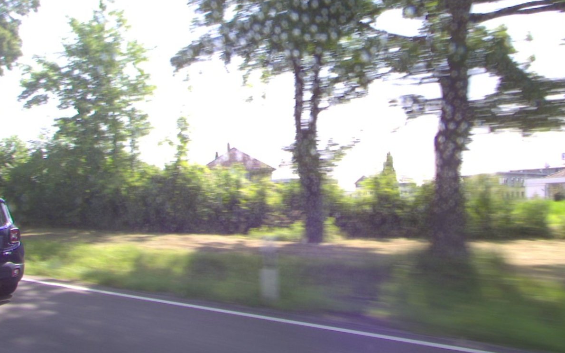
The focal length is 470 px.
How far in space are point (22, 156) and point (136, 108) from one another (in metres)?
8.09

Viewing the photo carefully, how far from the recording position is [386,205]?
20.3 metres

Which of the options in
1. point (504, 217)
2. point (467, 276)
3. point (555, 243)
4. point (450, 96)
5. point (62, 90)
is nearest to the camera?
point (467, 276)

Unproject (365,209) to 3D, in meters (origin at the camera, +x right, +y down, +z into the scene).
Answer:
(3.64, 1.40, 20.15)

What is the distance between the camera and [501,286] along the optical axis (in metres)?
7.57

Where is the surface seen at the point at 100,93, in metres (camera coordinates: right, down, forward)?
(-7.71, -3.39, 20.05)

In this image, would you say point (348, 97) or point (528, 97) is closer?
point (528, 97)

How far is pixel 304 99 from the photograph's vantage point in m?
16.8

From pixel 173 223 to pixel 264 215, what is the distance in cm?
416

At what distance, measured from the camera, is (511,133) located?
30.0 feet

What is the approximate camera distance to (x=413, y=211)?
19.4 m

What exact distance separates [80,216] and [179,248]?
1131 centimetres

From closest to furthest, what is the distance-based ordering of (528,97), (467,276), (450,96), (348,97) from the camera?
(528,97), (467,276), (450,96), (348,97)

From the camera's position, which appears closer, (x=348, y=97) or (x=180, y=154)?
(x=348, y=97)

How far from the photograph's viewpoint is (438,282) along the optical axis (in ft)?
26.3

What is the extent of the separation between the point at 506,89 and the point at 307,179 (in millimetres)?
9490

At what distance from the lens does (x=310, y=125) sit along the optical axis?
1619 centimetres

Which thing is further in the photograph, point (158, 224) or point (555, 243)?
point (158, 224)

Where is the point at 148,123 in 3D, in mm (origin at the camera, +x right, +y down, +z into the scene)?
(-5200, -1961, 18300)

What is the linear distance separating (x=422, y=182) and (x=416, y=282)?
1198cm

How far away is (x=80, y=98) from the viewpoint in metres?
21.4

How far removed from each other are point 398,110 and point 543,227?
12748 millimetres

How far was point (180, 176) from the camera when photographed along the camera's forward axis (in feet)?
71.7
